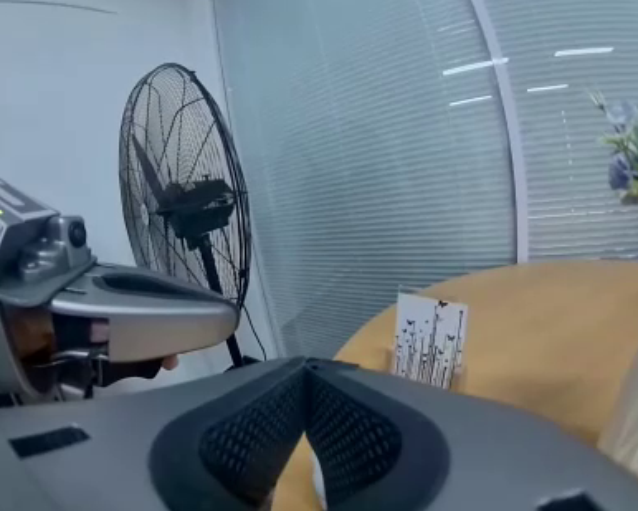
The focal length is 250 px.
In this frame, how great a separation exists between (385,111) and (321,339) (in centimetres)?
100.5

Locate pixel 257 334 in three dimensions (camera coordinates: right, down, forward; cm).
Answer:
(-33.7, 44.3, 133.0)

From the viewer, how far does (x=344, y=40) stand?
2.276ft

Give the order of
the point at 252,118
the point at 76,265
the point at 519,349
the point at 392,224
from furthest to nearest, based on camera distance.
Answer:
the point at 252,118 > the point at 392,224 > the point at 519,349 > the point at 76,265

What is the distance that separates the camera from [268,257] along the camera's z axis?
1204 millimetres

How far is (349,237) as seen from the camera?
0.941 meters

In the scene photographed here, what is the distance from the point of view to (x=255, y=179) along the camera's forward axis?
1100 mm

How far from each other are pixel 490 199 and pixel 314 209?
0.623 meters

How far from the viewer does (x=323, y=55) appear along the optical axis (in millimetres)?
751

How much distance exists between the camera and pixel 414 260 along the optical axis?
0.837m

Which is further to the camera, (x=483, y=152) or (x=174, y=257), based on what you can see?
(x=174, y=257)

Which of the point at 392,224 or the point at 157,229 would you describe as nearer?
the point at 157,229

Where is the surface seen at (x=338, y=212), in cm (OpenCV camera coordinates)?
(7.3, -16.3, 93.3)

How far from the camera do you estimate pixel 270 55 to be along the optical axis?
851 mm

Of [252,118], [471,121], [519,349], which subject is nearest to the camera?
[519,349]

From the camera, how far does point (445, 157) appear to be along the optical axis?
0.684 meters

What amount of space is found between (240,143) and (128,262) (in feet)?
2.454

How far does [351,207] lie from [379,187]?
0.131 metres

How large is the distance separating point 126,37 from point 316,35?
971mm

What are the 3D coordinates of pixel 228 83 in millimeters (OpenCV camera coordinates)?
(-437, -841, 1005)

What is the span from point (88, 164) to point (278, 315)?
44.65 inches

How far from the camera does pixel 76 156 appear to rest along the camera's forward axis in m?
0.685

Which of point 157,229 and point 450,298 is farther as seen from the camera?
point 157,229
